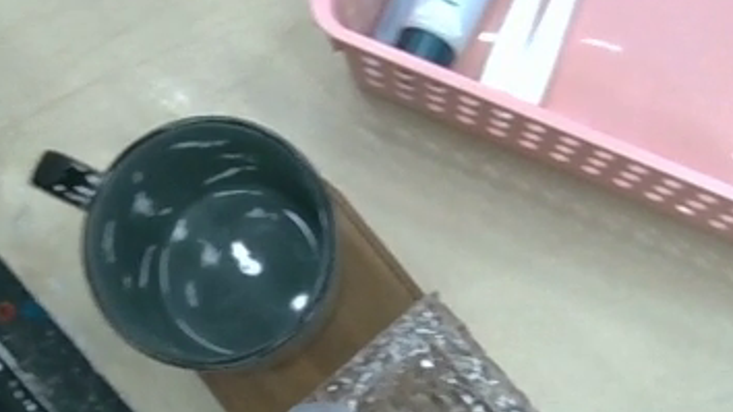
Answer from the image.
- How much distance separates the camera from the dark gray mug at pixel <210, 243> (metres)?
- Close to 0.398m.
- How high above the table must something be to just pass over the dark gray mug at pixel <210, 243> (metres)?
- Its top is 0.110m up.
